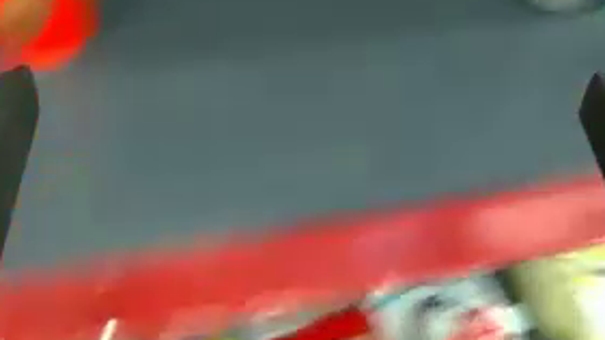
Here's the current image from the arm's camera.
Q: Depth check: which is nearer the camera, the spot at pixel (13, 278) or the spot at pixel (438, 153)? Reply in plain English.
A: The nearer one is the spot at pixel (13, 278).
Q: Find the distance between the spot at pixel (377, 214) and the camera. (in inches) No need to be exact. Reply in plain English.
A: Around 14 inches.
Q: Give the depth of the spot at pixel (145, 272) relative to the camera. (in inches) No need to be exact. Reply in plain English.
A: About 12 inches from the camera.
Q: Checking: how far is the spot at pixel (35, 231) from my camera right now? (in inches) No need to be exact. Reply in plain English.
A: It's 13 inches away.
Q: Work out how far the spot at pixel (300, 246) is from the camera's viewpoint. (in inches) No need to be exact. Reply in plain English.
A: It's 13 inches away.
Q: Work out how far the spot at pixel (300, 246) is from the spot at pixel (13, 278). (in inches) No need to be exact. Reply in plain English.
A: Roughly 5 inches in a straight line.
